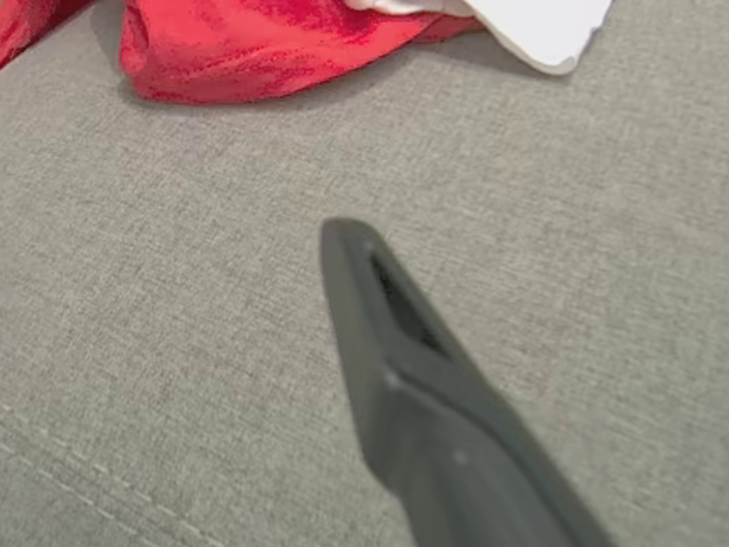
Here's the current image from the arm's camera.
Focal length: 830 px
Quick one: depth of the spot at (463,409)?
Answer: 8 cm
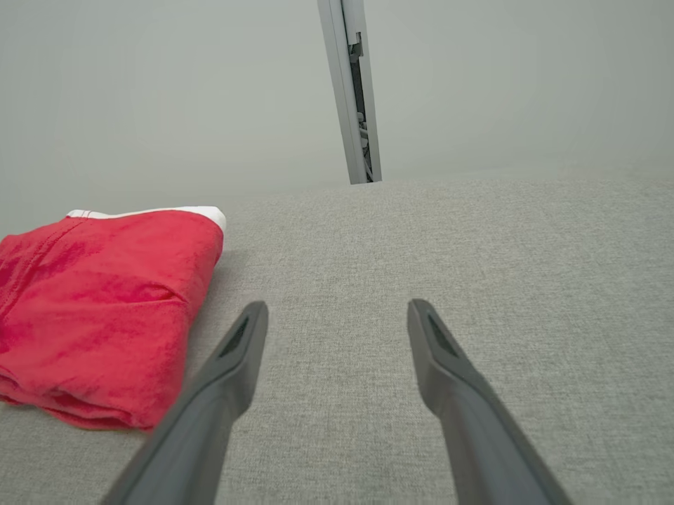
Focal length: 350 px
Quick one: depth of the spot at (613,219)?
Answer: 27 cm
